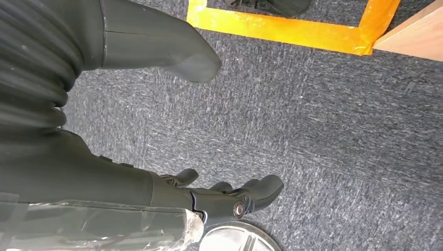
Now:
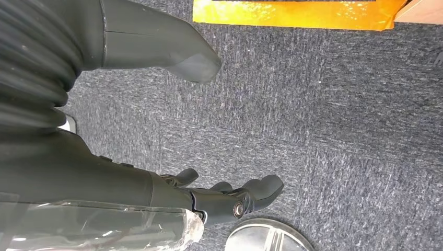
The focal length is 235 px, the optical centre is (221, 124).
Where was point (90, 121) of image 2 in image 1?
[77, 112]
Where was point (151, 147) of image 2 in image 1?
[135, 143]
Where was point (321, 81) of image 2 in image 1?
[302, 96]
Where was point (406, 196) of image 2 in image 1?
[370, 211]
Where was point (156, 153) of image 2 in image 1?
[140, 149]
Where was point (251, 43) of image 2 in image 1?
[240, 52]
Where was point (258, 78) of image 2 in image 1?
[244, 87]
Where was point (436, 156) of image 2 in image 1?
[400, 176]
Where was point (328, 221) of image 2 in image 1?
[299, 228]
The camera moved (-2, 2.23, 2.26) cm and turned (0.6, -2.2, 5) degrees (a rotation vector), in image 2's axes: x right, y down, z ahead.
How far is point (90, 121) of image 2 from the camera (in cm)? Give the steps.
Match in image 1: (77, 112)
Lens distortion: small
Corrected for the turn = (77, 112) rotated by (-0.6, 2.2, -5) degrees = (89, 127)
Shift in y = 127 - 121 = 6 px, too small to triangulate
Depth ≈ 98.6 cm
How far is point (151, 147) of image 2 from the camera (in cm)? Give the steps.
Match in image 1: (135, 143)
Lens distortion: small
Corrected for the turn = (135, 143) rotated by (-0.6, 2.2, -5) degrees = (147, 152)
Shift in y = 152 - 147 = 5 px, too small to triangulate
Depth ≈ 88.1 cm
